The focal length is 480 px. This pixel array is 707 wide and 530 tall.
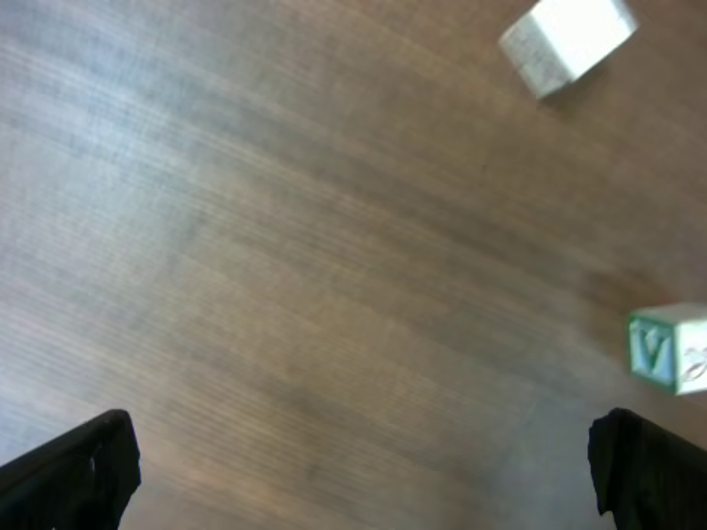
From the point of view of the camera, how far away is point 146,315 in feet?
0.623

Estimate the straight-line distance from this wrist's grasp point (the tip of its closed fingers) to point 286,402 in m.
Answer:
0.110

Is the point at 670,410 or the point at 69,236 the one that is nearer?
the point at 69,236

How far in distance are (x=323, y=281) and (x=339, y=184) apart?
0.132ft

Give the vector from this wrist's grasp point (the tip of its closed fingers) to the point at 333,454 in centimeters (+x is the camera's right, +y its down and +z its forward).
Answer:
(-1.1, 4.6, 10.7)

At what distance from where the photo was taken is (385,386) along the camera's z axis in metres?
0.203

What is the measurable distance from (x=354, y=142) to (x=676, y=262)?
159mm

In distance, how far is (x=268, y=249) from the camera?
19.4 cm

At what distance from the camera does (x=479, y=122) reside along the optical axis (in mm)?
200

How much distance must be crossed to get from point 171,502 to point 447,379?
0.408 feet

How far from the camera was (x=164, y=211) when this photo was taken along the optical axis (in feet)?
0.617

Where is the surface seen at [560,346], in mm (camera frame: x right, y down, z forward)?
(93, 37, 211)

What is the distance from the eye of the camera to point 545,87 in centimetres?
19.8

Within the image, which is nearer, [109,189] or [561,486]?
[109,189]

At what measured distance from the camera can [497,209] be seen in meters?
0.203

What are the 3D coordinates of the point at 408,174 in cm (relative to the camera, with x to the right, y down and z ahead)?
(2.3, -3.8, 19.8)

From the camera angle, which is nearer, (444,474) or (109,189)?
(109,189)

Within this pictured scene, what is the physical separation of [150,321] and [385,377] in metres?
0.097

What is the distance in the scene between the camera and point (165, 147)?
18.7 cm

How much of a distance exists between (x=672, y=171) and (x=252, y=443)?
221 mm

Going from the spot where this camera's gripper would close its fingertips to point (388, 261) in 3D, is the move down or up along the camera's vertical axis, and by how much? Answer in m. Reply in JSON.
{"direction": "up", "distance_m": 0.035}

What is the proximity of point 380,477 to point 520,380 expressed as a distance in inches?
2.94

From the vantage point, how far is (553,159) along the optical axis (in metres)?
0.205

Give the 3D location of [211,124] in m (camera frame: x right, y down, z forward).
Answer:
(-0.055, -0.055, 0.188)

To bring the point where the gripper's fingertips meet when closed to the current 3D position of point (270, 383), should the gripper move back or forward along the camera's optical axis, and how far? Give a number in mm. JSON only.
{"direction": "forward", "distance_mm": 102}
